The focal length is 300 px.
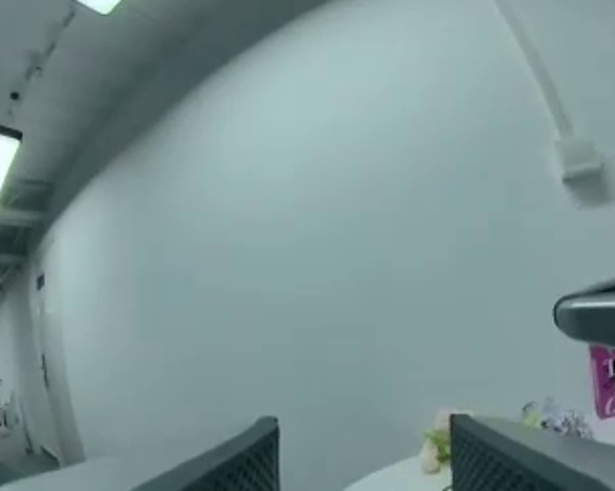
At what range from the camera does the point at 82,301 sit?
1.754 meters

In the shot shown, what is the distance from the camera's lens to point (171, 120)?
1.347 m

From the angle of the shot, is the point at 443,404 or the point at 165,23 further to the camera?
the point at 165,23

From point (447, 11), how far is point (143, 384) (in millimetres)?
1851

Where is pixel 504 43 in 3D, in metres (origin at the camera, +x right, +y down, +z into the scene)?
(0.482, -0.541, 0.621)

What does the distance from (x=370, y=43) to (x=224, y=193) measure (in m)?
0.682

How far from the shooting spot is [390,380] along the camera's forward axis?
699 millimetres

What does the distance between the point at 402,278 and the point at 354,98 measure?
0.535 m

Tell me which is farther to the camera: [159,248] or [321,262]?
[159,248]

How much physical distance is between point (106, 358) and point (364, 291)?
1.564 m

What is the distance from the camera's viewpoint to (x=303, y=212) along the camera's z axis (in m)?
0.892

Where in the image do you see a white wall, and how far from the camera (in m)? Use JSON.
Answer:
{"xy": [382, 165], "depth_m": 0.773}

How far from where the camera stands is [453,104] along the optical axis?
68.4 centimetres

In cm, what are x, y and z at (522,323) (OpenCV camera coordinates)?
(46.3, 16.5, 54.7)

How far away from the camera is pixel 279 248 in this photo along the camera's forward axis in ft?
3.038

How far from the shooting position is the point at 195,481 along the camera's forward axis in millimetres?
50

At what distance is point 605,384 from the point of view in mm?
407

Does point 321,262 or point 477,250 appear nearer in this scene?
point 477,250
